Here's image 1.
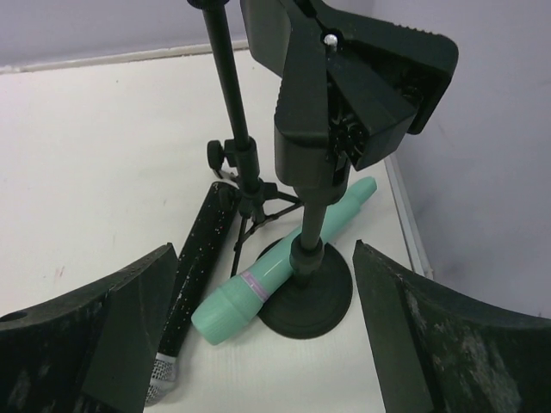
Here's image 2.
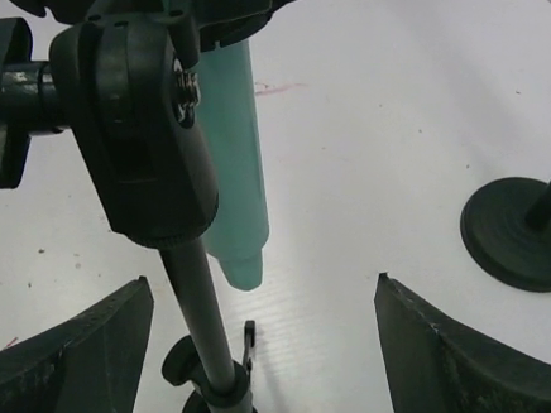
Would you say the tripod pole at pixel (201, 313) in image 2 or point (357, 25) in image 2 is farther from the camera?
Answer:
point (357, 25) in image 2
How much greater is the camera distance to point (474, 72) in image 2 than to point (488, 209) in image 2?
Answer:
13 centimeters
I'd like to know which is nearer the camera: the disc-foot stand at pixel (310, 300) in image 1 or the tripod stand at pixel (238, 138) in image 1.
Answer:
the tripod stand
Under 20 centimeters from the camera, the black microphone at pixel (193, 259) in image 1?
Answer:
no
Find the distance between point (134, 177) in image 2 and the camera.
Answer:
9 centimeters
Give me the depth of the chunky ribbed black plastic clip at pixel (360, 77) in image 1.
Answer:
8 centimeters
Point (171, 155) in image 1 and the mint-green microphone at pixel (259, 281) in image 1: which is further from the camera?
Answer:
point (171, 155) in image 1
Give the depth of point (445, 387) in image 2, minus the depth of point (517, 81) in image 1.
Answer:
-16 centimeters
